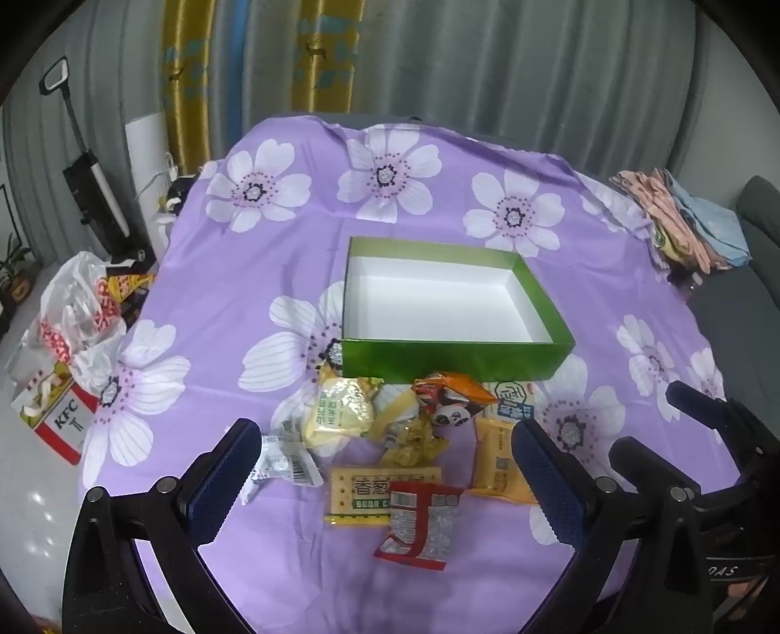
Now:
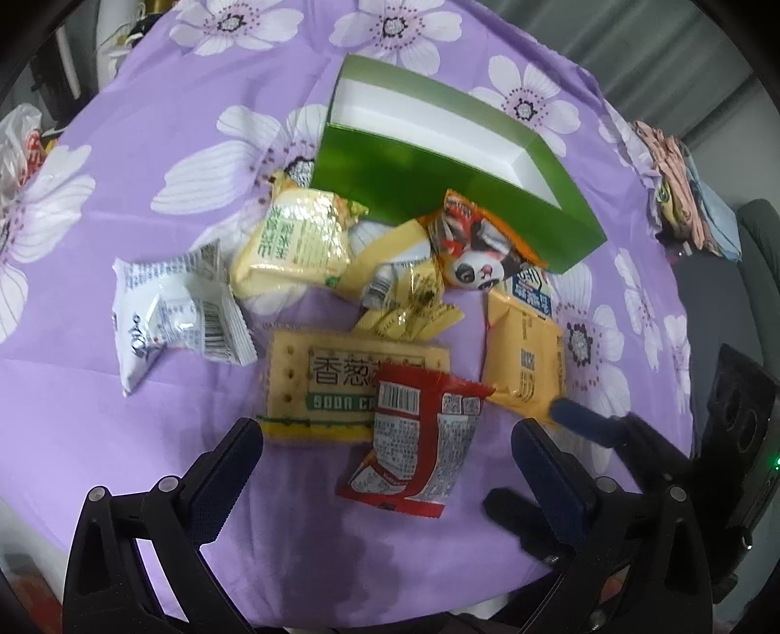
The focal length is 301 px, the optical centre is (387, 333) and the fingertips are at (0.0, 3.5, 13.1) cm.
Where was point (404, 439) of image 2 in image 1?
[407, 521]
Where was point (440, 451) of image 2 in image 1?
[430, 527]
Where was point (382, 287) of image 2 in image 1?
[394, 435]
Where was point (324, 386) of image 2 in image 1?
[362, 495]
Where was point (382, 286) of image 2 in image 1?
[394, 434]
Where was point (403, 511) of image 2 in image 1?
[416, 565]
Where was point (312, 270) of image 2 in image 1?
[351, 429]
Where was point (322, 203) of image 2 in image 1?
[351, 386]
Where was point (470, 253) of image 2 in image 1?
[442, 408]
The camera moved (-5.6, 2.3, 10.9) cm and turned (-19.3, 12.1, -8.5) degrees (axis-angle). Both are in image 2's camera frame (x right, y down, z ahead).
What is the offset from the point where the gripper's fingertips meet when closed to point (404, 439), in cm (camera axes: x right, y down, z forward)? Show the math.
Same point in image 1: (407, 521)
Lens distortion: significant, but it mostly cancels in the depth
Corrected for the turn = (407, 521) rotated by (19.3, -12.1, 8.5) degrees = (326, 399)
Shift in x = 326 - 404 = -78 px
Pixels from centre = 326 - 387 = -61 px
Depth = (focal length * move right - pixels from centre * move ahead) / shift = (301 * (-5.6) - (-61) * 10.9) / (-78) = (-1685.6 - (-664.9)) / (-78) = -1020.7 / (-78) = 13.1 cm
Right of the camera: about 0.8 cm
Down from the camera: about 4.8 cm
Offset = (right, down, depth) - fingertips = (0.8, 4.8, 13.1) - (0.0, 3.5, 13.1) = (0.8, 1.3, 0.0) cm
Between the fingers? maybe
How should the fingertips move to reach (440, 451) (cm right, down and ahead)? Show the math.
Same point in image 1: (430, 527)
Lens distortion: significant, but it mostly cancels in the depth
Corrected for the turn = (430, 527) rotated by (19.3, -12.1, 8.5) degrees = (346, 405)
Shift in x = 346 - 440 = -94 px
Pixels from centre = 346 - 387 = -41 px
Depth = (focal length * move right - pixels from centre * move ahead) / shift = (301 * (-5.6) - (-41) * 10.9) / (-94) = (-1685.6 - (-446.9)) / (-94) = -1238.7 / (-94) = 13.2 cm
Right of the camera: about 2.5 cm
Down from the camera: about 5.5 cm
Offset = (right, down, depth) - fingertips = (2.5, 5.5, 13.2) - (0.0, 3.5, 13.1) = (2.5, 2.0, 0.1) cm
Between the fingers? no
